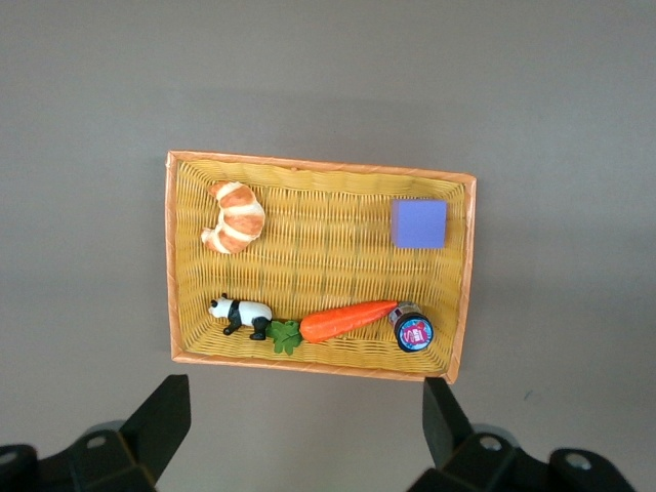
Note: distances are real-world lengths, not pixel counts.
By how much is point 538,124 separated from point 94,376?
759 mm

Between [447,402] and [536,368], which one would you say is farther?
[536,368]

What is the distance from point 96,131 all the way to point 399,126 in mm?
425

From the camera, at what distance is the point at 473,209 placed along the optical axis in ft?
1.653

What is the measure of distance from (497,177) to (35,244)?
0.680 m

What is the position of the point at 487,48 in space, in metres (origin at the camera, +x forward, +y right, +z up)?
(0.534, 0.212, 0.273)

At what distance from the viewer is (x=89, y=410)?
0.624 metres

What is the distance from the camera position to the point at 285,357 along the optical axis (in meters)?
0.553

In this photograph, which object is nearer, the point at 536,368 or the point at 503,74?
the point at 503,74

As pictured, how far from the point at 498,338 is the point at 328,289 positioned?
10.60 inches

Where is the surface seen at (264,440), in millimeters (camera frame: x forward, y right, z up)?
(630, -106, -303)

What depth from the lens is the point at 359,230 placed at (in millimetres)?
570

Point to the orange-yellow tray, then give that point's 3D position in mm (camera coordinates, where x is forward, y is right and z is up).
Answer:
[318, 364], at (544, -18, -156)

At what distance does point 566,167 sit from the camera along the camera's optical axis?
558mm

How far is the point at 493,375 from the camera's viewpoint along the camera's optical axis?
60.8 cm

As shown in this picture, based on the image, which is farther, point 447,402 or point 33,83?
point 33,83

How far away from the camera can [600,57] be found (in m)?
0.534

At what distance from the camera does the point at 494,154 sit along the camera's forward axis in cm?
55.6
